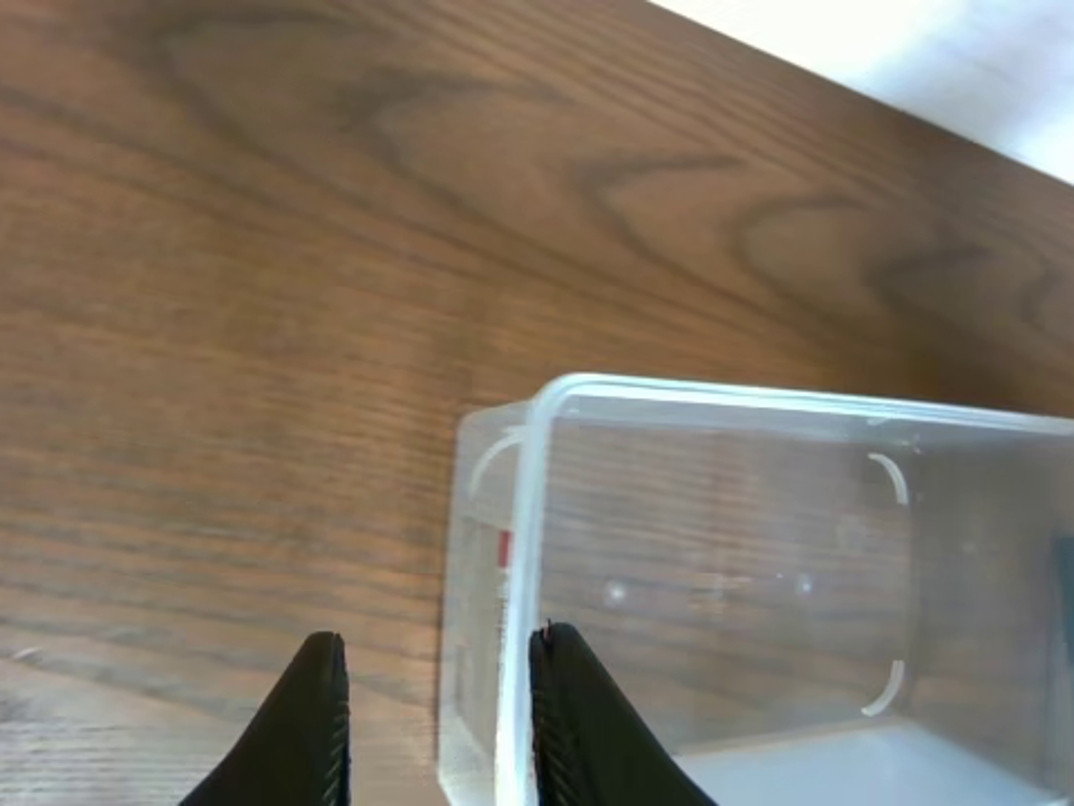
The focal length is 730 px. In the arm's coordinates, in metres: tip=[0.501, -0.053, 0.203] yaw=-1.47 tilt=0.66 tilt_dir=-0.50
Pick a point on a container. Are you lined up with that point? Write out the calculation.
Container: pixel (833, 563)
Going straight down, the gripper lands at: (261, 522)
Gap right in the picture ≈ 0.304 m
Gap up in the picture ≈ -0.031 m
Picture right, in the arm's axes = (cos(yaw), sin(yaw)) = (cos(-1.47), sin(-1.47)) = (0.101, -0.995)
Picture up, in the arm's axes = (-sin(yaw), cos(yaw)) = (0.995, 0.101)
Move = gap right × picture right + gap up × picture up = 0.304 × (0.101, -0.995) + (-0.031) × (0.995, 0.101) = (0.000, -0.306) m
Goal = tip + move = (0.501, -0.053) + (0.000, -0.306) = (0.501, -0.359) m
Distance to move = √(0.000² + (-0.306)²) = 0.306 m
Lined up (within 0.02 m)? 0.306 ≥ 0.02, so no
